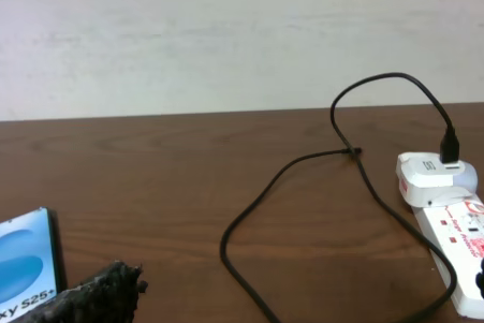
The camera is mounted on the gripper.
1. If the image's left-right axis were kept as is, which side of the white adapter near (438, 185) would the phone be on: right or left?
left
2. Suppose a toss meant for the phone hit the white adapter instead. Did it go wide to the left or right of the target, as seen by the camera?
right
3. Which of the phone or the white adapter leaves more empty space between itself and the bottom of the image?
the white adapter
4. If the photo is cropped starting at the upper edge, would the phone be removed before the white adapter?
no
